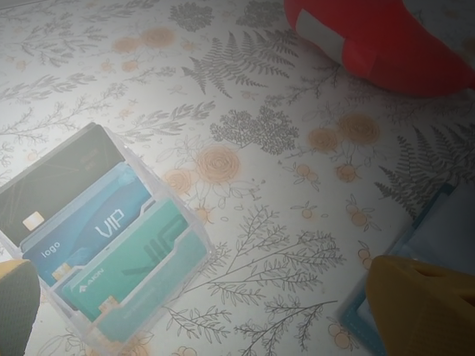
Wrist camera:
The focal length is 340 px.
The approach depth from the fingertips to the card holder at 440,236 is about 0.137 m.
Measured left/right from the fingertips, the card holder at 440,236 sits 0.185 m to the right.
